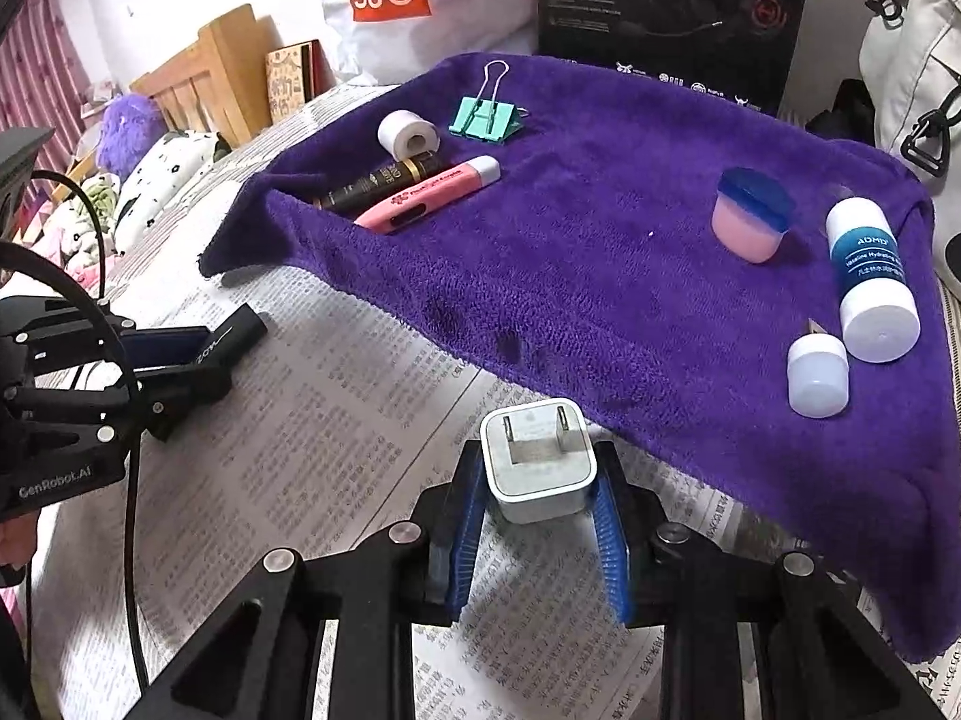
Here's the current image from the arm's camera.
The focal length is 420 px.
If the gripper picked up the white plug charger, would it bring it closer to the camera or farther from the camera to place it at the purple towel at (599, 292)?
farther
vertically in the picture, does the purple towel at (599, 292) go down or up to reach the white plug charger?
down
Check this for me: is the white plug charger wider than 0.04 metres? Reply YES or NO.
NO
